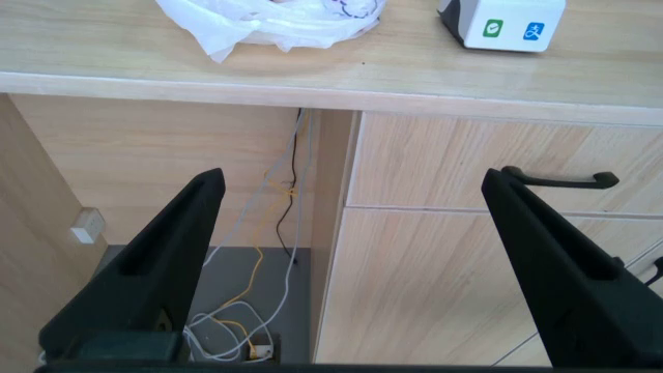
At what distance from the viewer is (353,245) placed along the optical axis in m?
0.449

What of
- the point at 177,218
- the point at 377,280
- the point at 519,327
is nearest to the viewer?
the point at 177,218

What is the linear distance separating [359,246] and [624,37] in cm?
43.9

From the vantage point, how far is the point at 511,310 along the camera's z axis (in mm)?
614

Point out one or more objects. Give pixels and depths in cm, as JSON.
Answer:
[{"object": "bag", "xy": [271, 24], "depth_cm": 32.2}]

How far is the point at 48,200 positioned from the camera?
988 millimetres

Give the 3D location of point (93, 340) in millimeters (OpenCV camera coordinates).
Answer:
(-45, 28, 65)

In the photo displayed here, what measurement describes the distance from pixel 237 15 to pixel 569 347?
0.349 m

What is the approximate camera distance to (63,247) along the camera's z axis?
1051 millimetres

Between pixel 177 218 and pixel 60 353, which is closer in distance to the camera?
pixel 60 353

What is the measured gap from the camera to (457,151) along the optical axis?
33.7 cm

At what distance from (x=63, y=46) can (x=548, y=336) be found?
16.72 inches

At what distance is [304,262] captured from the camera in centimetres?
129.3

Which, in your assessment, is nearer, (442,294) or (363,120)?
(363,120)

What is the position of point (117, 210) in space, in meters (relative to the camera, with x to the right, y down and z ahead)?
(-0.738, 0.061, 1.176)

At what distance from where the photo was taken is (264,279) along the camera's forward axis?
1246mm

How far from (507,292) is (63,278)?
1.220 metres

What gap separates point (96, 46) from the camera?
32.7 centimetres
